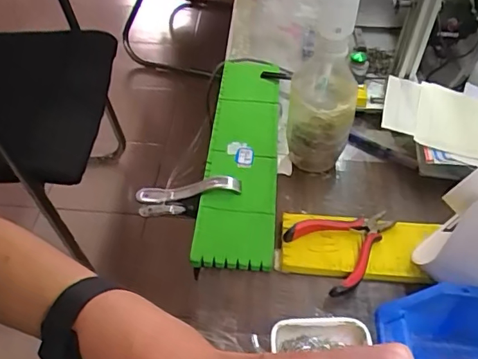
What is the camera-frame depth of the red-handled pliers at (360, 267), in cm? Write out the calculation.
Opposite edges: (282, 240), (395, 221)
Real size across the view ≈ 11.3 cm
Apparent size = √((395 - 282)² + (240 - 221)²) = 115 px
Focal length ≈ 490 px
Depth = focal length × real size / apparent size = 490 × 11.3 / 115 = 48.1 cm
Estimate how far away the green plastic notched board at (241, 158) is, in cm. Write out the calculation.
Opposite edges: (243, 60), (230, 268)
Real size across the view ≈ 25.7 cm
Apparent size = √((243 - 230)² + (268 - 60)²) = 208 px
Depth = focal length × real size / apparent size = 490 × 25.7 / 208 = 60.5 cm
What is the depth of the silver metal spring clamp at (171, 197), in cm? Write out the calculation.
Opposite edges: (139, 207), (241, 190)
Real size across the view ≈ 11.4 cm
Apparent size = √((241 - 139)² + (207 - 190)²) = 103 px
Depth = focal length × real size / apparent size = 490 × 11.4 / 103 = 54.2 cm
